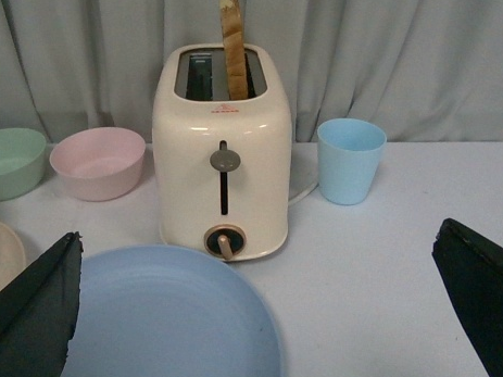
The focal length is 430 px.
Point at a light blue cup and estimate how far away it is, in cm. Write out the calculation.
Location: (347, 153)
Edges: (351, 118), (351, 204)
Span in pixels = 204 - 118 = 86 px
Physical span ≈ 10.2 cm
Depth = focal length · physical span / span in pixels = 430 · 10.2 / 86 = 51.0 cm
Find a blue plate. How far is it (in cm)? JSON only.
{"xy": [173, 322], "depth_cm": 37.2}
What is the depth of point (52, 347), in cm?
8.6
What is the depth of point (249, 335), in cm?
35.2
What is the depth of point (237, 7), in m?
0.411
